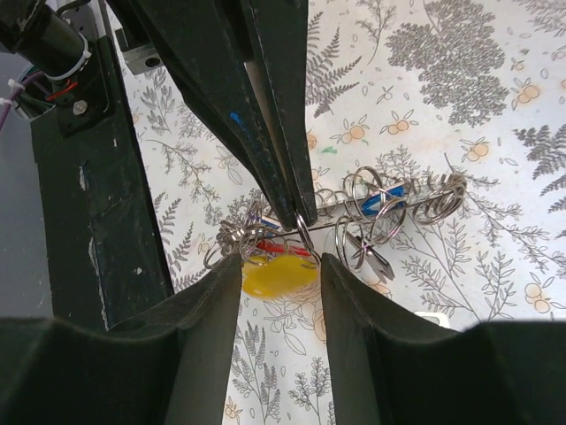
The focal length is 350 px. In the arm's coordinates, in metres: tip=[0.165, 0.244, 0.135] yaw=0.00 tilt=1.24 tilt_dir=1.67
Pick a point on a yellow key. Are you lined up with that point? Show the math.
Yellow key: at (286, 274)
Where the gripper would land if it went straight down: (303, 278)
Error right in the picture: about -0.010 m
Error up in the picture: about 0.002 m
Picture right, in the arm's axes = (cos(yaw), sin(yaw)) = (cos(0.00), sin(0.00)) = (1.000, 0.000)
Picture up, in the arm's axes = (-sin(yaw), cos(yaw)) = (0.000, 1.000)
Move = error right * picture right + error up * picture up = -0.010 * (1.000, 0.000) + 0.002 * (0.000, 1.000) = (-0.010, 0.002) m
Goal = tip + move = (0.165, 0.244) + (-0.010, 0.002) = (0.155, 0.246) m
Length of the move = sqrt((-0.010)^2 + 0.002^2) = 0.010 m
Lined up (within 0.02 m)? 0.010 < 0.02, so yes
